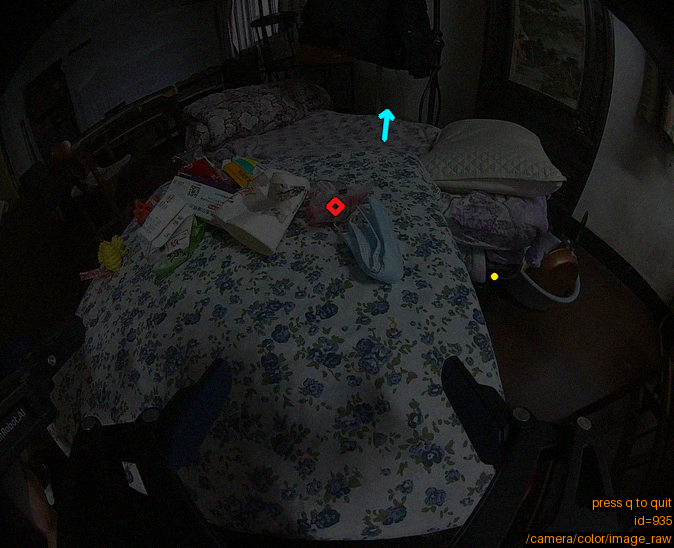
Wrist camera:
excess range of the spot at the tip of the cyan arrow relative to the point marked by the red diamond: 1084mm
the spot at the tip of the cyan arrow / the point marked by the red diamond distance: 1515mm
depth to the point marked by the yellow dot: 510mm
